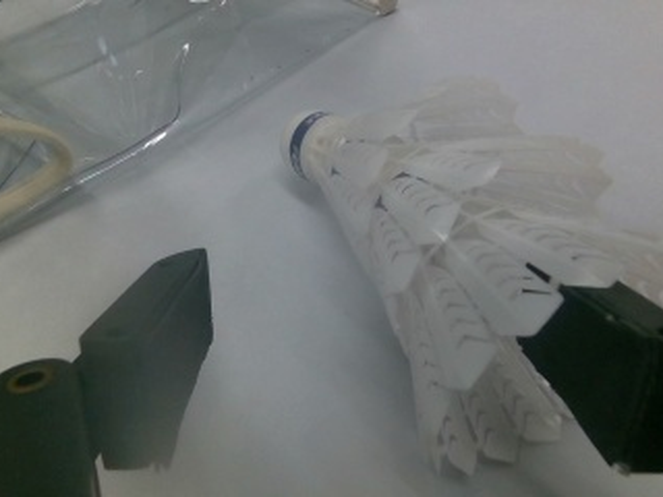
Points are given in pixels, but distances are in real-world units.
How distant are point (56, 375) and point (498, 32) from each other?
22.8 centimetres

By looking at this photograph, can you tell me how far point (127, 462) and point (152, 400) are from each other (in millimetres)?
10

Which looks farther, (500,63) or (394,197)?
(500,63)

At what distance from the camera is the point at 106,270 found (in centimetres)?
16.6

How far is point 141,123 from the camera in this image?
0.218m

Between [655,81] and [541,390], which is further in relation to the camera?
[655,81]

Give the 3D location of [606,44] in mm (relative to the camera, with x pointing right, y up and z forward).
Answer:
(119, 89, 196)

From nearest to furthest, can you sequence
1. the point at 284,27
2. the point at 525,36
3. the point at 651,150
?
the point at 651,150, the point at 525,36, the point at 284,27

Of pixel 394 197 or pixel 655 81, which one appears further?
pixel 655 81

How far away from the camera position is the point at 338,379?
127 mm

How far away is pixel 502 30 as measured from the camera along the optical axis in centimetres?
21.6

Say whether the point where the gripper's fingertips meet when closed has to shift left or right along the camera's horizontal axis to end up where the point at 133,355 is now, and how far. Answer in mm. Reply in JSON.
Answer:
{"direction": "left", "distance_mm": 35}

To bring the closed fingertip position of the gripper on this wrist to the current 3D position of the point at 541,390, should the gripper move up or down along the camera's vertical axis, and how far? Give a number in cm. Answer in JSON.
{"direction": "down", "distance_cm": 2.3}

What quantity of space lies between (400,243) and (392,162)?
0.021 m

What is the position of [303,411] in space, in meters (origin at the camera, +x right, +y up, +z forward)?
(-0.008, -0.045, 0.124)

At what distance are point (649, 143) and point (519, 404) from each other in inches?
4.72

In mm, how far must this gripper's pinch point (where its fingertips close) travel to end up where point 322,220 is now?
54

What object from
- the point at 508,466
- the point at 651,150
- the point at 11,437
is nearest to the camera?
the point at 11,437

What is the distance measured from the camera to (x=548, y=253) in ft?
0.234

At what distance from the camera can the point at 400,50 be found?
219 millimetres

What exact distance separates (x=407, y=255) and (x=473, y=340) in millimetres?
20

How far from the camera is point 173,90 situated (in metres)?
0.231

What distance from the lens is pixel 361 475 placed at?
112 millimetres

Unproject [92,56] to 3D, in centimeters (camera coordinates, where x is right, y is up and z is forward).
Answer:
(-14.7, 11.8, 27.2)

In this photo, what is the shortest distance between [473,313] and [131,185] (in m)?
0.170

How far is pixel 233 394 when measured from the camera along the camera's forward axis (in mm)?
130

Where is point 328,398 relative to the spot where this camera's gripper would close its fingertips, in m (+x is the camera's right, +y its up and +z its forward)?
(-0.008, -0.035, 0.012)
